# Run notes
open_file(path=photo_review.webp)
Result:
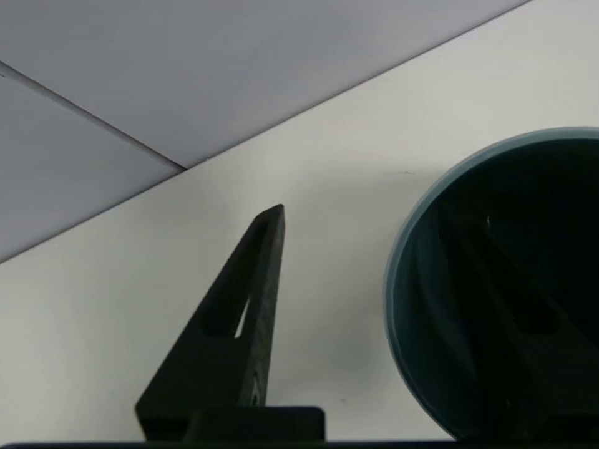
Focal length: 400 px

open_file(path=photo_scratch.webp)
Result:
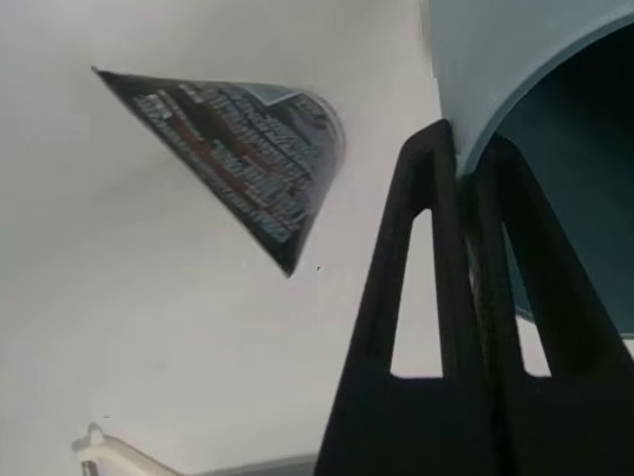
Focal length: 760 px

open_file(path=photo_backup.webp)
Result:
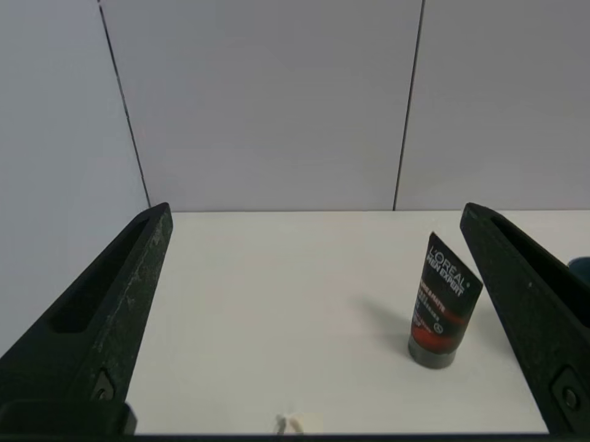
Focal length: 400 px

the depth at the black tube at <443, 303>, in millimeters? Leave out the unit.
355
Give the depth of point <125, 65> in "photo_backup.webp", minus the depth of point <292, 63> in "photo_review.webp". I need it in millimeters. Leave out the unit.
346
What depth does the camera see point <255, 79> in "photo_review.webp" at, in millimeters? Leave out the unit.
185
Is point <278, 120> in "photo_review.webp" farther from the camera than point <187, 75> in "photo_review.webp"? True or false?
true
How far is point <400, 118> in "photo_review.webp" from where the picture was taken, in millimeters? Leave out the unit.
211
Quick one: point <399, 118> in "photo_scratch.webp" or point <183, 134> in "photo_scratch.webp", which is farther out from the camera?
point <399, 118> in "photo_scratch.webp"
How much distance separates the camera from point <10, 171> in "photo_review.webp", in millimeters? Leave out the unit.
182
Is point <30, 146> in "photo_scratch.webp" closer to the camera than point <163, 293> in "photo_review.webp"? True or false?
false
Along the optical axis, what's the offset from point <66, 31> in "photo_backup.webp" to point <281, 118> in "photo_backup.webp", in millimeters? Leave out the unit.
152
